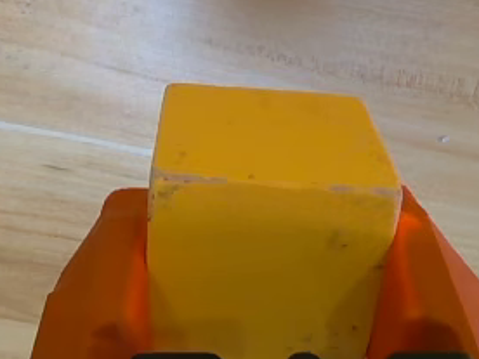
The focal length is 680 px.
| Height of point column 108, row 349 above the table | 157mm |
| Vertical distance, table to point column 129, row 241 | 129mm |
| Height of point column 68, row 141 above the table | 0mm |
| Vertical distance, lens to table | 234mm |
